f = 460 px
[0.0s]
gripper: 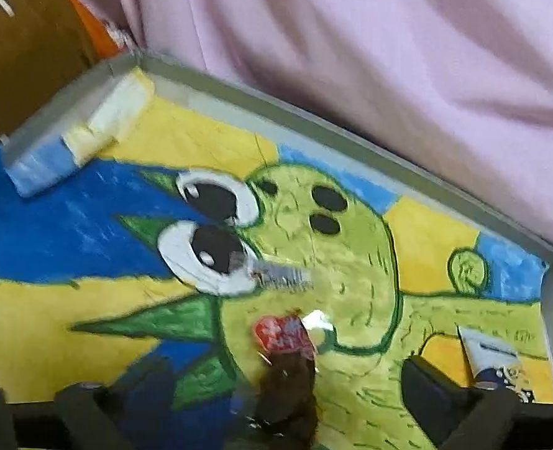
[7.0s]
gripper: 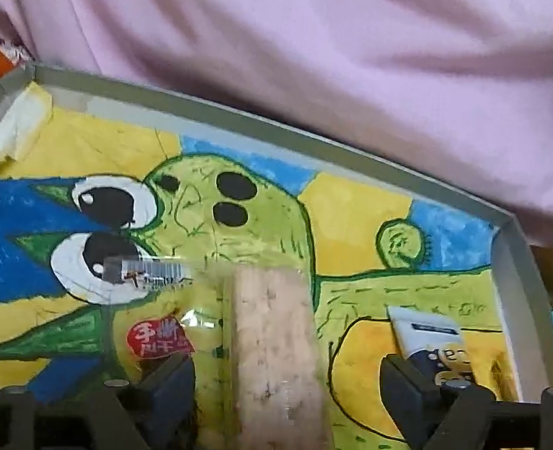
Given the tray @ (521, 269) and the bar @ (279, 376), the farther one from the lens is the tray.
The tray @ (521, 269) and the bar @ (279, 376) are 184 millimetres apart.
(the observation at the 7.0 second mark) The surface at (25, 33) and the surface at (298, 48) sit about 178 millimetres from each other.
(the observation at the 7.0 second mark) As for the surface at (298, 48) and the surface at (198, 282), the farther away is the surface at (298, 48).
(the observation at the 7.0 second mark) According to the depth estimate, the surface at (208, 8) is 246 millimetres from the camera.
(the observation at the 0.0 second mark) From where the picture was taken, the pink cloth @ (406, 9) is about 276 millimetres away.
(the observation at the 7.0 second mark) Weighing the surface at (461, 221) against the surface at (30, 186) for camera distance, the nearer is the surface at (30, 186).
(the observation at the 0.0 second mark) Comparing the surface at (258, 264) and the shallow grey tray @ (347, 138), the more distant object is the shallow grey tray @ (347, 138).
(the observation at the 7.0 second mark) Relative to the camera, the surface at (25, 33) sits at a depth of 255 millimetres.
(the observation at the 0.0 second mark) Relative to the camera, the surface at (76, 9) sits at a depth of 242 millimetres.
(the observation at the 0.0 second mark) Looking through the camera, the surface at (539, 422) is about 79 millimetres away.
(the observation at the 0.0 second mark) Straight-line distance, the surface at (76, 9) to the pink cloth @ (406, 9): 209 millimetres.
